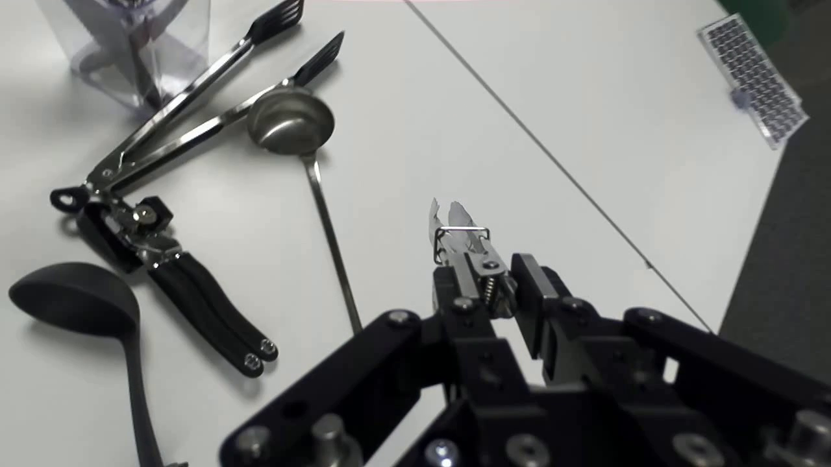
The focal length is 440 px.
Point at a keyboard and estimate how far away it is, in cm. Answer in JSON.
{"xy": [753, 78], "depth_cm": 96.0}
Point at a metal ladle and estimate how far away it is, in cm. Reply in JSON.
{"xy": [292, 123], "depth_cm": 46.9}
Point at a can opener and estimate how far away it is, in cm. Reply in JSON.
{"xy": [202, 305], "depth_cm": 38.6}
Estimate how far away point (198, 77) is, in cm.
45.8
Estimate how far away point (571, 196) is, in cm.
65.0
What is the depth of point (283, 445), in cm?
8.0
